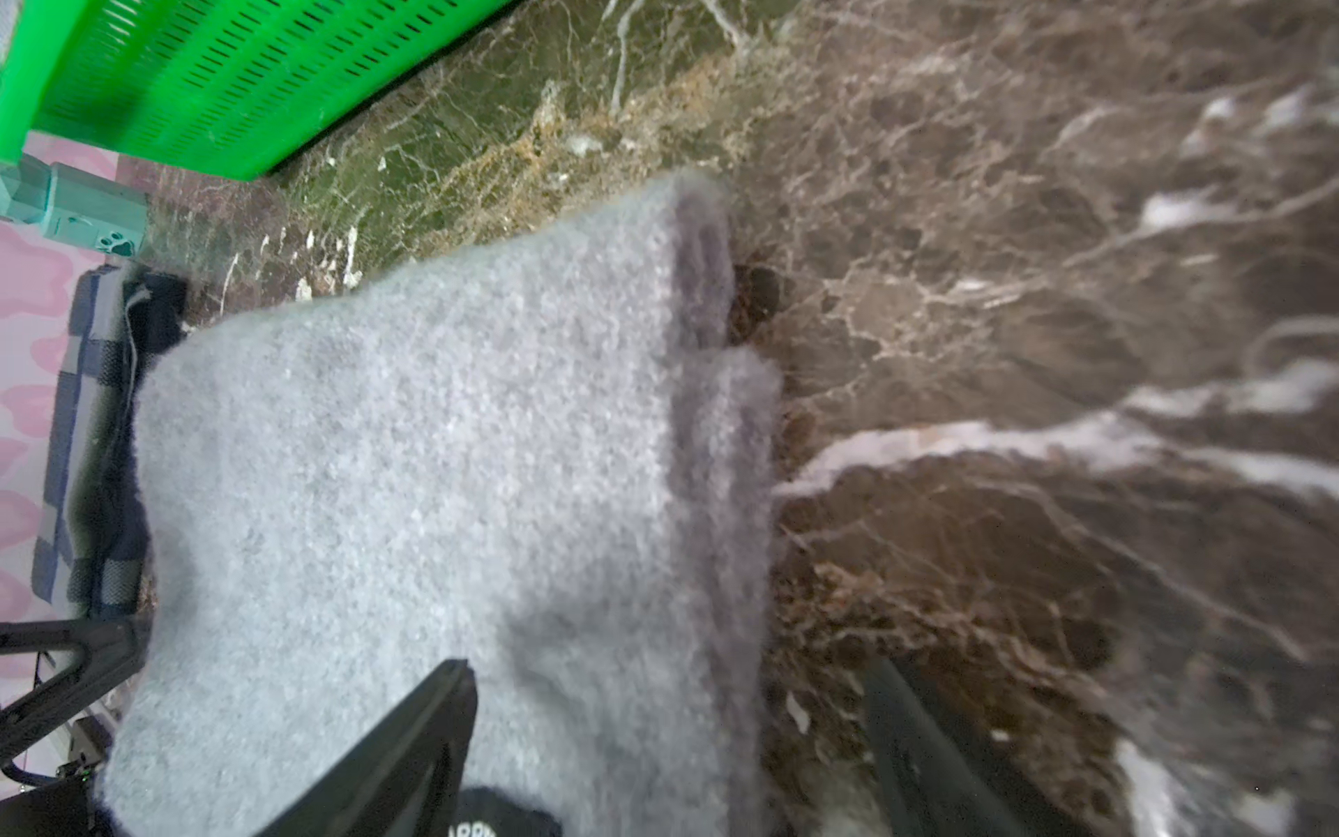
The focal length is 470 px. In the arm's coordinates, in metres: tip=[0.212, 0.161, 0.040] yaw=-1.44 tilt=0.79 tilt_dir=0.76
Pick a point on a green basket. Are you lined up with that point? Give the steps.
Green basket: pixel (202, 85)
Going straight down, the gripper lands at: (667, 688)
Gap right in the picture ≈ -0.212 m
Gap up in the picture ≈ 0.198 m
Picture right, in the arm's axes = (cos(yaw), sin(yaw)) = (cos(-1.44), sin(-1.44)) = (0.130, -0.991)
Picture up, in the arm's axes = (-sin(yaw), cos(yaw)) = (0.991, 0.130)
Move = gap right × picture right + gap up × picture up = -0.212 × (0.130, -0.991) + 0.198 × (0.991, 0.130) = (0.169, 0.236) m
New position = tip + move = (0.212, 0.161) + (0.169, 0.236) = (0.381, 0.397) m
Distance to move = √(0.169² + 0.236²) = 0.290 m
Lined up (within 0.02 m)? 0.290 ≥ 0.02, so no
